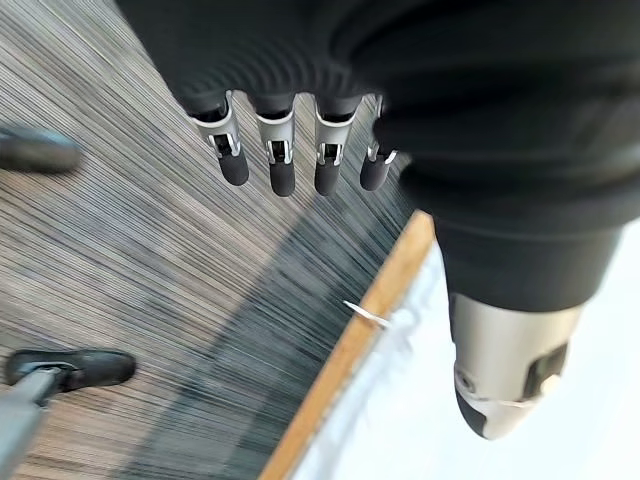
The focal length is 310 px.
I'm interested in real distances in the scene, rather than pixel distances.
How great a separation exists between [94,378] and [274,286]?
12.81 inches

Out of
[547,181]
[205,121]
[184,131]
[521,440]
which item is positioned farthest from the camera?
[184,131]

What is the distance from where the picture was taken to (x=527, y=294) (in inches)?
3.14

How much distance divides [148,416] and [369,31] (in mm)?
671

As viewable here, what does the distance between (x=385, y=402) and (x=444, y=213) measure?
29.1 centimetres

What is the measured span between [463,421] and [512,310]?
236mm

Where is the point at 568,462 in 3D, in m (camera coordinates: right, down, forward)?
(0.179, 0.151, 0.230)

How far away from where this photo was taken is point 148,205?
0.50m

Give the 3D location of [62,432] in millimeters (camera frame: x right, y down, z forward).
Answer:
(-411, 271, 487)

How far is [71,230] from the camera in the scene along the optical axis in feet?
1.50

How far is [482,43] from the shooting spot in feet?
0.17

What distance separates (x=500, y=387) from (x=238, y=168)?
149 mm

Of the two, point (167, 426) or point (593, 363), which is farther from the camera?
point (167, 426)

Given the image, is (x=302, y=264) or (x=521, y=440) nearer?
(x=521, y=440)

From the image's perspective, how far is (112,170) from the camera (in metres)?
0.47

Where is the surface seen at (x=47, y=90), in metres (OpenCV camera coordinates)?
(-0.374, -0.226, 0.419)

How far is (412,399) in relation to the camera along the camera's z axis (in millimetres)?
307

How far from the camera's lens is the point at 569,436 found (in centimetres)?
23.8

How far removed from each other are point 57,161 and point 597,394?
65.1 centimetres

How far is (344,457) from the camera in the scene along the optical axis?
1.047ft

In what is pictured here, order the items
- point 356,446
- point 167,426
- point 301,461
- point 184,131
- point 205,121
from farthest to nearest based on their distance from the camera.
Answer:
point 167,426 → point 184,131 → point 301,461 → point 356,446 → point 205,121

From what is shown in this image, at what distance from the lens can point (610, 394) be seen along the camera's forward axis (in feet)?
0.79

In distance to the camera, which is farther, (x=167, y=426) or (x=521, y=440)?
(x=167, y=426)
